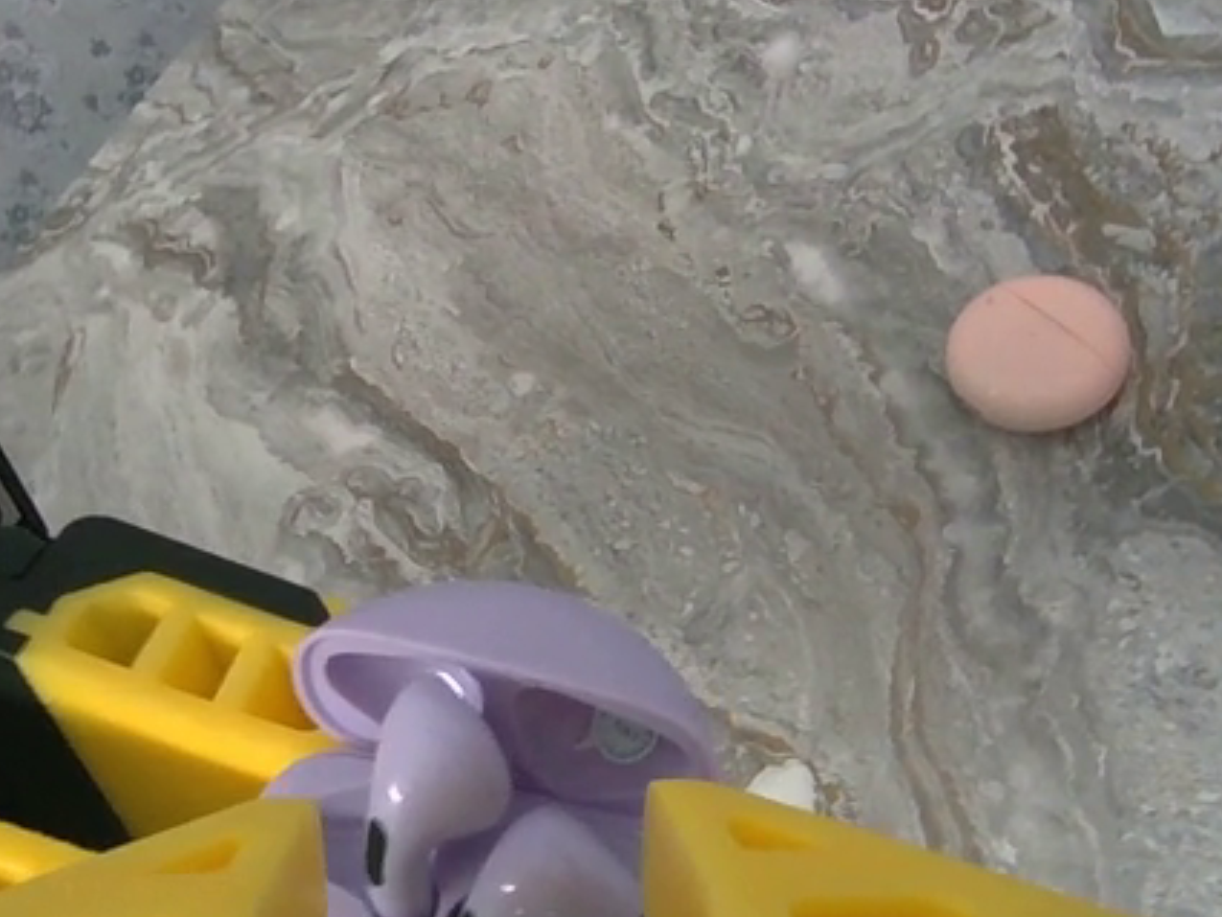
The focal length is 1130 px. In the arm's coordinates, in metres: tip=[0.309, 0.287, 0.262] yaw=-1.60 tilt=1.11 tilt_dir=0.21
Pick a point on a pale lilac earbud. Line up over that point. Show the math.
Pale lilac earbud: pixel (553, 895)
Where the gripper would land: (560, 880)
Error right in the picture ≈ -0.001 m
Error up in the picture ≈ -0.001 m
Picture right, in the arm's axes = (cos(yaw), sin(yaw)) = (cos(-1.60), sin(-1.60)) = (-0.029, -1.000)
Picture up, in the arm's axes = (-sin(yaw), cos(yaw)) = (1.000, -0.029)
Move = error right · picture right + error up · picture up = -0.001 · (-0.029, -1.000) + (-0.001) · (1.000, -0.029) = (-0.001, 0.001) m
Goal = tip + move = (0.309, 0.287) + (-0.001, 0.001) = (0.308, 0.288) m
Length of the move = √((-0.001)² + 0.001²) = 0.001 m
Lined up to begin with (within 0.02 m)? 0.001 < 0.02, so yes
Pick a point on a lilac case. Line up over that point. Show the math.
Lilac case: pixel (596, 717)
Where the gripper would land: (560, 880)
Error right in the picture ≈ 0.005 m
Error up in the picture ≈ 0.016 m
Picture right, in the arm's axes = (cos(yaw), sin(yaw)) = (cos(-1.60), sin(-1.60)) = (-0.029, -1.000)
Picture up, in the arm's axes = (-sin(yaw), cos(yaw)) = (1.000, -0.029)
Move = error right · picture right + error up · picture up = 0.005 · (-0.029, -1.000) + 0.016 · (1.000, -0.029) = (0.016, -0.005) m
Goal = tip + move = (0.309, 0.287) + (0.016, -0.005) = (0.325, 0.282) m
Length of the move = √(0.016² + (-0.005)²) = 0.017 m
Lined up to begin with (within 0.02 m)? 0.017 < 0.02, so yes
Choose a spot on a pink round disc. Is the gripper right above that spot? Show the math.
Pink round disc: pixel (1036, 349)
Where the gripper would land: (560, 880)
Error right in the picture ≈ 0.078 m
Error up in the picture ≈ 0.175 m
Picture right, in the arm's axes = (cos(yaw), sin(yaw)) = (cos(-1.60), sin(-1.60)) = (-0.029, -1.000)
Picture up, in the arm's axes = (-sin(yaw), cos(yaw)) = (1.000, -0.029)
Move = error right · picture right + error up · picture up = 0.078 · (-0.029, -1.000) + 0.175 · (1.000, -0.029) = (0.173, -0.083) m
Goal = tip + move = (0.309, 0.287) + (0.173, -0.083) = (0.482, 0.204) m
Length of the move = √(0.173² + (-0.083)²) = 0.192 m
Lined up (within 0.02 m)? 0.192 ≥ 0.02, so no
